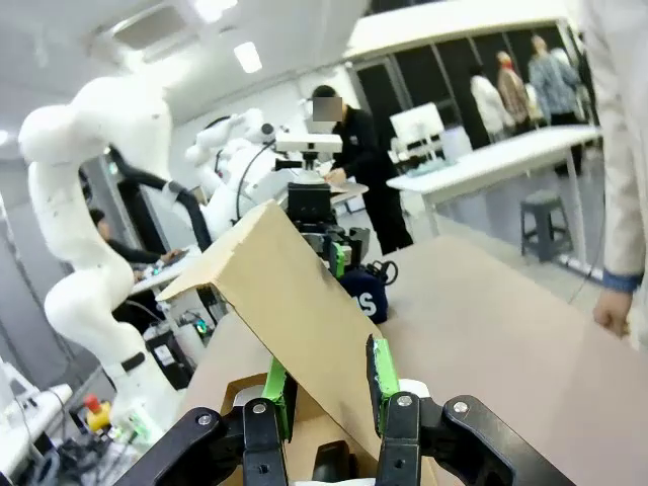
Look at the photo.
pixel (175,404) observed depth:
28.3 in.
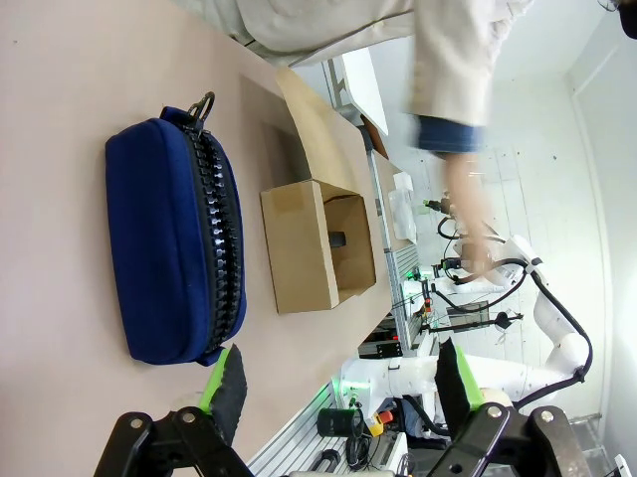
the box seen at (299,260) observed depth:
19.7 in.
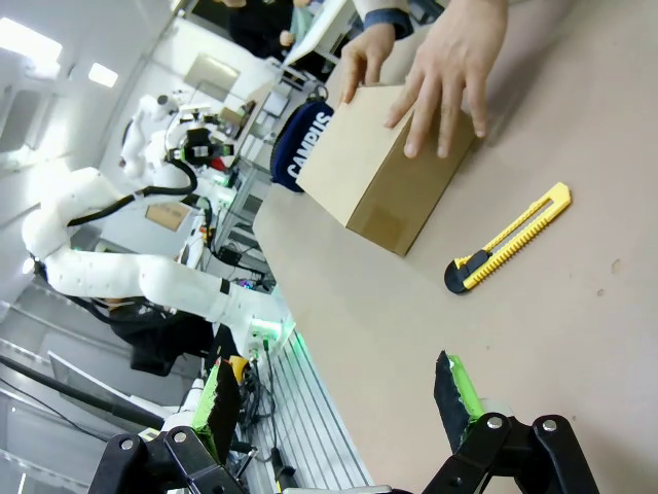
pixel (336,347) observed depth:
19.2 in.
